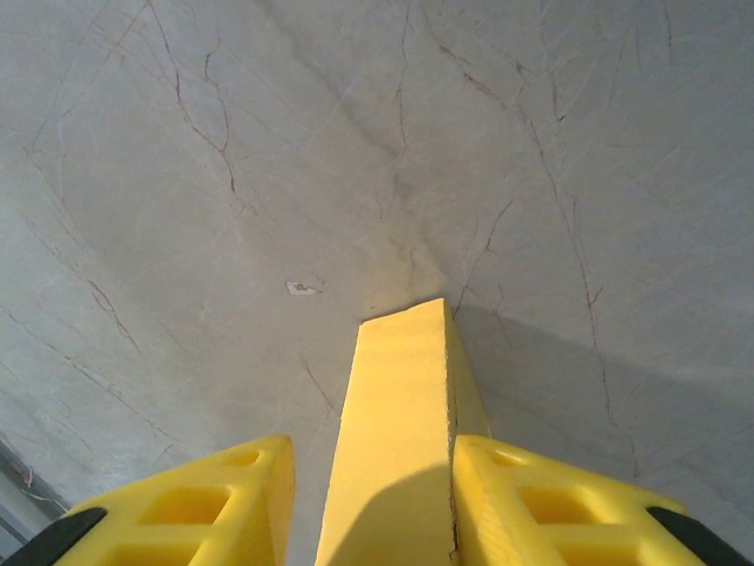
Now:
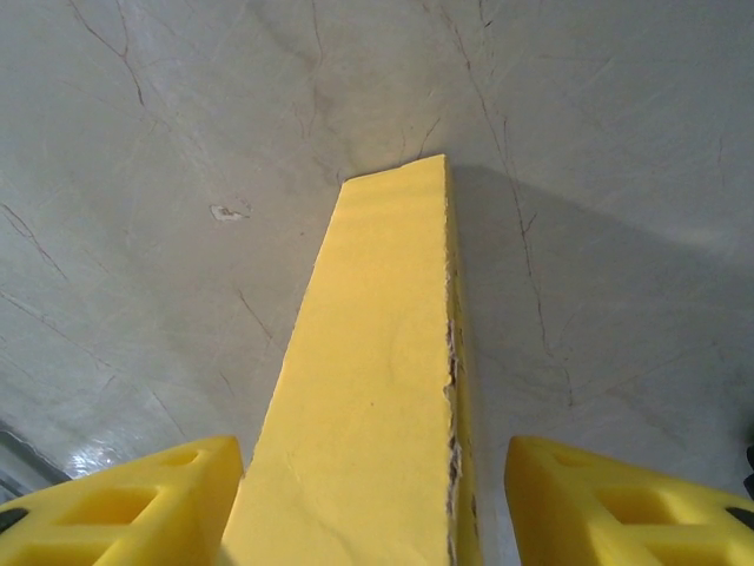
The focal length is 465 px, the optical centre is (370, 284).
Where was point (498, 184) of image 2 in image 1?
[566, 259]
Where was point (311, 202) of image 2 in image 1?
[384, 277]
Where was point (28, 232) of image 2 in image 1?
[109, 307]
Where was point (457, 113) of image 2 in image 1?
[529, 196]
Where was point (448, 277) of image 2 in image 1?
moved
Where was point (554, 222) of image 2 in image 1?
[620, 294]
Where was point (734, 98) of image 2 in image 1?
out of view
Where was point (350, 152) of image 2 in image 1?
[425, 232]
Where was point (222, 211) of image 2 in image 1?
[296, 287]
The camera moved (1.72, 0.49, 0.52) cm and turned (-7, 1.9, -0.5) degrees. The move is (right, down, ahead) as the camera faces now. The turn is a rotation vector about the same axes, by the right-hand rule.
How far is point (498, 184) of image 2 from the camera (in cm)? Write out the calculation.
Same point in image 1: (566, 259)
Lens distortion: small
Without the rotation = (566, 259) rotated by (7, -1.9, 0.5) degrees = (551, 204)
Disparity in x = 551 - 498 = 53 px
Pixels from centre = 551 - 370 = 181 px
Depth = (focal length · move right - pixels from centre · move ahead) / disparity = (465 · 1.72 - 181 · 0.52) / 53 = (799.8 - 94.12) / 53 = 705.68 / 53 = 13.3 cm
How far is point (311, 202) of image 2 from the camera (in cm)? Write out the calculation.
Same point in image 1: (384, 277)
Lens distortion: small
Without the rotation = (384, 277) rotated by (7, -1.9, 0.5) degrees = (369, 220)
Disparity in x = 369 - 311 = 58 px
Pixels from centre = 369 - 370 = -1 px
Depth = (focal length · move right - pixels from centre · move ahead) / disparity = (465 · 1.72 - (-1) · 0.52) / 58 = (799.8 - (-0.52)) / 58 = 800.32 / 58 = 13.8 cm
